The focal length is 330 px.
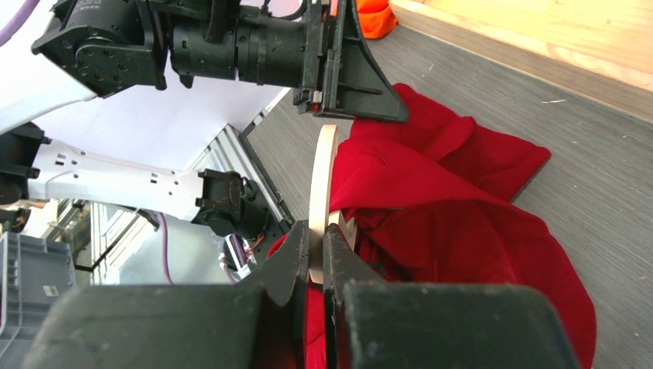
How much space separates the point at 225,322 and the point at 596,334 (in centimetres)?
37.9

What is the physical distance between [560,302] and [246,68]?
35.5 cm

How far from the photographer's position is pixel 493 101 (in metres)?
0.449

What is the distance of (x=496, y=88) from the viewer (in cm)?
45.3

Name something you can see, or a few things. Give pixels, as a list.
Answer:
- wooden hanger (324,176)

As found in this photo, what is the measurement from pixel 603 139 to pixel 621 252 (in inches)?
4.92

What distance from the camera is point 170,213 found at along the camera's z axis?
1.517 feet

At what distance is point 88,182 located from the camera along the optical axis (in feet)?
1.334

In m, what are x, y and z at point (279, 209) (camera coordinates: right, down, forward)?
(-0.078, 0.038, 0.606)

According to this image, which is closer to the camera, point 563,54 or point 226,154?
point 563,54

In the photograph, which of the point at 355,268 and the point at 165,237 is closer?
the point at 355,268

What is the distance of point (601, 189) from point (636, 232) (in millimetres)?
51

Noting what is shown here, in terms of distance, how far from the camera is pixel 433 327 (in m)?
0.031

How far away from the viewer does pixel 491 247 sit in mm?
326

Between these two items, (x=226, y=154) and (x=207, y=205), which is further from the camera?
(x=226, y=154)

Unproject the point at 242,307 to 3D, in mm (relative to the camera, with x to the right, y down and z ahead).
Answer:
(-8, 12, 33)

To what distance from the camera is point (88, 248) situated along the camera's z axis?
1152mm

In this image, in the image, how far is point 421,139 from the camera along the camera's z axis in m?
0.374
